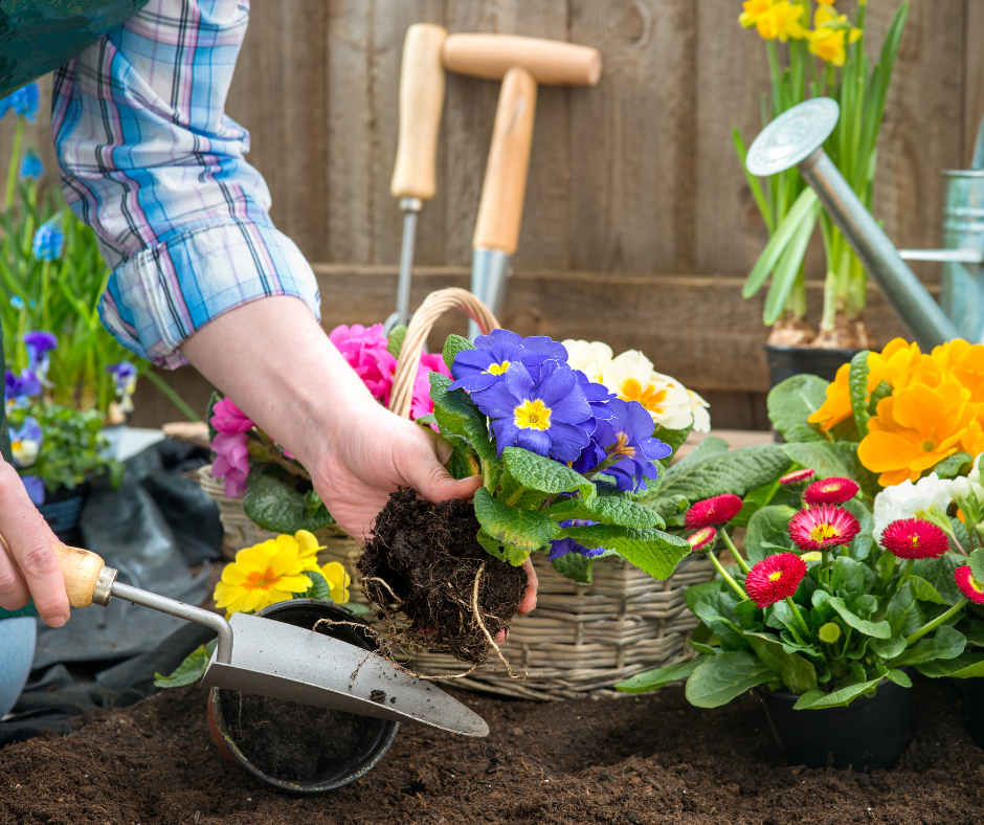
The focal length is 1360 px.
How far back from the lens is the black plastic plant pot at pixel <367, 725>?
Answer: 30.6 inches
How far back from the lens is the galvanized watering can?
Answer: 36.8 inches
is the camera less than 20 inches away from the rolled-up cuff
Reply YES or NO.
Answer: NO
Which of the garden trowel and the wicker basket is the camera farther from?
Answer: the wicker basket
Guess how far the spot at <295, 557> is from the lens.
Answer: 32.7 inches
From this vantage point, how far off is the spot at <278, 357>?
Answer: 31.6 inches
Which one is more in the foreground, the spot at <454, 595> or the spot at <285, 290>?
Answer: the spot at <454, 595>
